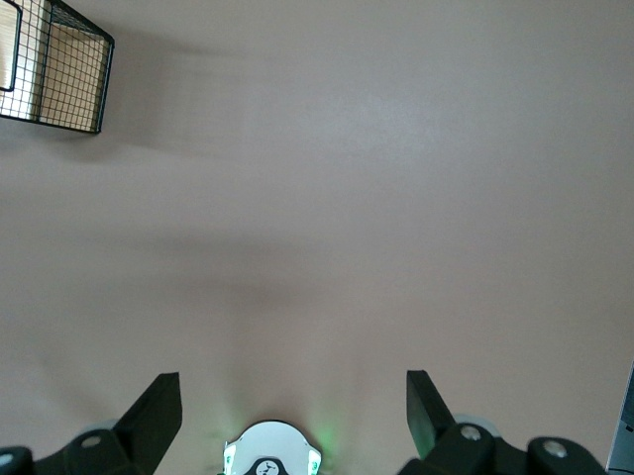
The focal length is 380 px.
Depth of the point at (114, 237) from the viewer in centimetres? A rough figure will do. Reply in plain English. Close to 67 cm.
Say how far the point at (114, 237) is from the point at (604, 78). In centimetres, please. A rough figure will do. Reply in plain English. About 88 cm apart.
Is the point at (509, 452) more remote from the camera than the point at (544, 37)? no
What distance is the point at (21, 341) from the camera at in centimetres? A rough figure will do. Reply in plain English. Depth: 71 cm.
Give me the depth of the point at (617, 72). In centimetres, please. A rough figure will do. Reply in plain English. Around 64 cm.
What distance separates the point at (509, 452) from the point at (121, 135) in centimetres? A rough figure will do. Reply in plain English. Roughly 71 cm.
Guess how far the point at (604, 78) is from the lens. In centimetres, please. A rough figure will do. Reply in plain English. That's 64 cm.
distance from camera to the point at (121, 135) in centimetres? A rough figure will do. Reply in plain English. I'd estimate 64 cm.
